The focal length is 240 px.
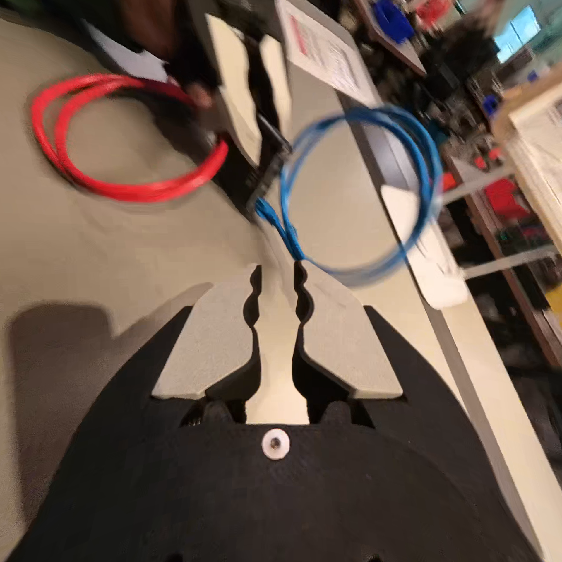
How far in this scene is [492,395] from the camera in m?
0.384

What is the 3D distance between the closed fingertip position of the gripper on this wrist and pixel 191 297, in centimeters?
9.2

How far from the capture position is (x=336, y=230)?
0.325m

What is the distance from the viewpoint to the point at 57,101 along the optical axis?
19.7 cm

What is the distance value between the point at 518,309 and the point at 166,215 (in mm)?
1700

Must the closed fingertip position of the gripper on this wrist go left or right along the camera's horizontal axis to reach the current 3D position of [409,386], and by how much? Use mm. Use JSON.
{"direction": "right", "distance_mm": 37}

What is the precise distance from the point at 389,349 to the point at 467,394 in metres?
0.391

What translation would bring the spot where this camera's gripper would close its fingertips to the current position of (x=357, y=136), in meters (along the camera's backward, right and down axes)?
(-0.312, 0.150, -0.271)

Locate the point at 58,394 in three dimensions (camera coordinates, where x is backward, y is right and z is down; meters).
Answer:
(-0.138, -0.130, 0.066)

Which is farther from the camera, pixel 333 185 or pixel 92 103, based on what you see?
pixel 333 185

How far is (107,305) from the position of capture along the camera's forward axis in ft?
0.542

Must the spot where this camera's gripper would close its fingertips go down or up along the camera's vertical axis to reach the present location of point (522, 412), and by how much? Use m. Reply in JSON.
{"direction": "down", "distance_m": 0.240}

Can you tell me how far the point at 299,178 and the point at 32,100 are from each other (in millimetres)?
259

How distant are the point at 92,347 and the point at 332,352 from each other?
16.1 centimetres

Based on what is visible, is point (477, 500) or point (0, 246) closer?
point (477, 500)

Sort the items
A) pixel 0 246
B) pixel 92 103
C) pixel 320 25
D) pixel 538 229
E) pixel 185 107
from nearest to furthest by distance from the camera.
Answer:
pixel 0 246 < pixel 92 103 < pixel 185 107 < pixel 320 25 < pixel 538 229

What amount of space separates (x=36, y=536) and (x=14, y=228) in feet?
0.623

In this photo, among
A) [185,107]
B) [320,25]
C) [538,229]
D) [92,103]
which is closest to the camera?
[92,103]

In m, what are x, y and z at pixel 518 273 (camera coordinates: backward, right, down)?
(-1.227, 1.235, -0.040)

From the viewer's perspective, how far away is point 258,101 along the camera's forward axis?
21.4 centimetres

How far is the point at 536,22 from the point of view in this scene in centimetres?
396.3

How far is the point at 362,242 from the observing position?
345 millimetres

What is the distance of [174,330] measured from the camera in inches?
3.27

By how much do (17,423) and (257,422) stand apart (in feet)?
0.466

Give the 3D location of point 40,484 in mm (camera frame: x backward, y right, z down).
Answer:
(-123, -126, 107)

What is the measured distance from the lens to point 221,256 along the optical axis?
0.223 m

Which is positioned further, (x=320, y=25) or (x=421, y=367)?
(x=320, y=25)
